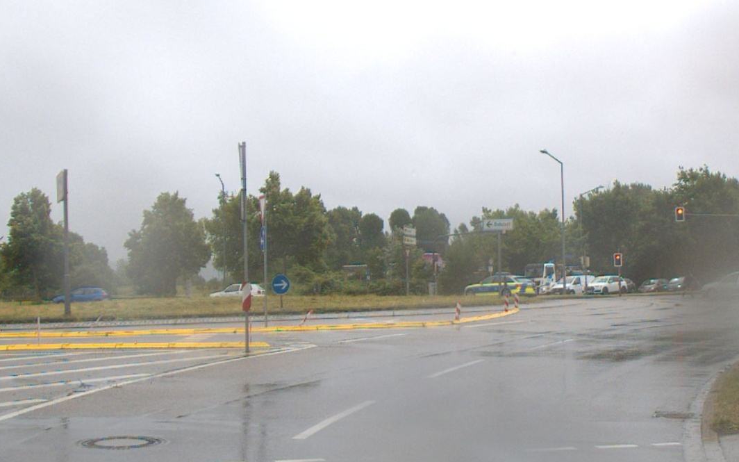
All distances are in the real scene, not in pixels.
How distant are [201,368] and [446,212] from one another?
94.3ft

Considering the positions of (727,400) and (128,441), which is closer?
(128,441)

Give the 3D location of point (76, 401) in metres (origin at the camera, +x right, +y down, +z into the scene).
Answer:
(-3.48, 1.93, 13.53)

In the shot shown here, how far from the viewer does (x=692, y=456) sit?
937cm

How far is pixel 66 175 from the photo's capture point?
3249 centimetres

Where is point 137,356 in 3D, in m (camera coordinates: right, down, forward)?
(-4.12, 2.13, 20.13)

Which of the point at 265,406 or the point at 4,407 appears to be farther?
the point at 265,406

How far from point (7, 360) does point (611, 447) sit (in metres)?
12.4

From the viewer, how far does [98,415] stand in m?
12.0

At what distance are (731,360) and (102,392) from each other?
9.91 meters

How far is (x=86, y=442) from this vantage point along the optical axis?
10026 millimetres

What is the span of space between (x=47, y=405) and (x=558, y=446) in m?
6.11

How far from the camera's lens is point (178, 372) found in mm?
16919

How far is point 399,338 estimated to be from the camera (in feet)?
78.9

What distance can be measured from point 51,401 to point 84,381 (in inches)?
83.2

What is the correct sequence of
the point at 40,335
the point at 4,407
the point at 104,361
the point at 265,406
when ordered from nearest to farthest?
the point at 4,407, the point at 104,361, the point at 265,406, the point at 40,335

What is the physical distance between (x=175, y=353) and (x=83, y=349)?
2156 mm

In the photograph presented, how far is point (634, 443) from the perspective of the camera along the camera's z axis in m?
9.86

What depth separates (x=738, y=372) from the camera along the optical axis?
14.6 metres

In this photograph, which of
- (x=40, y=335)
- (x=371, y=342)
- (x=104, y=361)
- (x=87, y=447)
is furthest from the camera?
(x=40, y=335)

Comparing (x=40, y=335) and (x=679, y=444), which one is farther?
(x=40, y=335)

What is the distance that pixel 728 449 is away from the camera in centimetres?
959

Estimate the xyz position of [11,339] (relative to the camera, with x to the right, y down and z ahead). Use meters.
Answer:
(-8.00, 2.32, 25.60)
